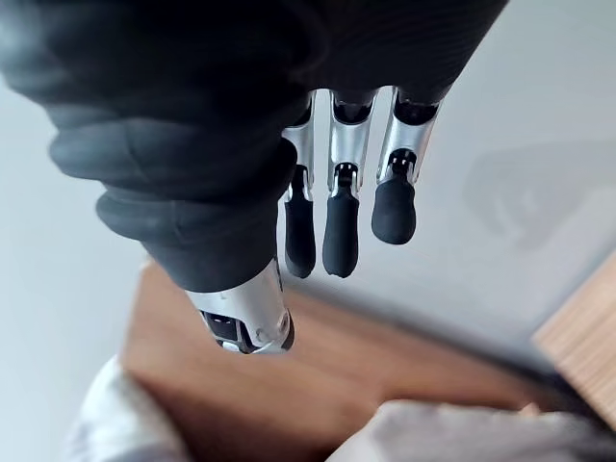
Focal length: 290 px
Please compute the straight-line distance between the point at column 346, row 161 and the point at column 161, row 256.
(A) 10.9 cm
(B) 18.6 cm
(A)
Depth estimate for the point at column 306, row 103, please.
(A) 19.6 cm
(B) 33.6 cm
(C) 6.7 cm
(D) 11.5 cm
(C)
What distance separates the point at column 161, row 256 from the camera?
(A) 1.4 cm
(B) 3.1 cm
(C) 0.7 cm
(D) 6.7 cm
(D)
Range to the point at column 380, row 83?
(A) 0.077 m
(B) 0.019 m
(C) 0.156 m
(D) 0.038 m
(A)
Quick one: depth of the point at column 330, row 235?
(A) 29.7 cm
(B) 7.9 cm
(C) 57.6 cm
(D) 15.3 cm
(D)
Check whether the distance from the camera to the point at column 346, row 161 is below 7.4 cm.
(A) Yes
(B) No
(B)
